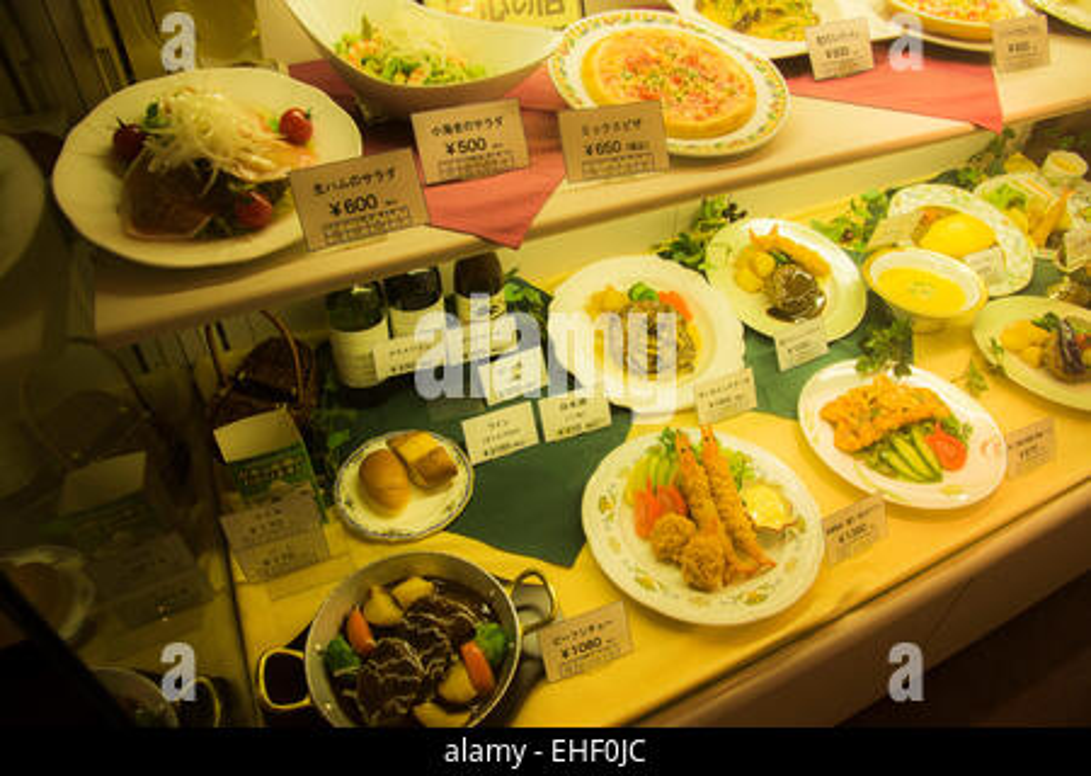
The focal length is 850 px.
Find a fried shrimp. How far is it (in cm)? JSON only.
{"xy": [704, 512], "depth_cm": 93.0}
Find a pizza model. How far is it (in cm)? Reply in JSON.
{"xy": [672, 81], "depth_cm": 79.9}
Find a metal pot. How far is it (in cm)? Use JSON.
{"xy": [391, 575], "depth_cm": 84.9}
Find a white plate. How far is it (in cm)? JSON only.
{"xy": [105, 173], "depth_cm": 62.7}
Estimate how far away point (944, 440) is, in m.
1.028
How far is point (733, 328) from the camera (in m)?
1.108
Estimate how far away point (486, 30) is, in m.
0.775
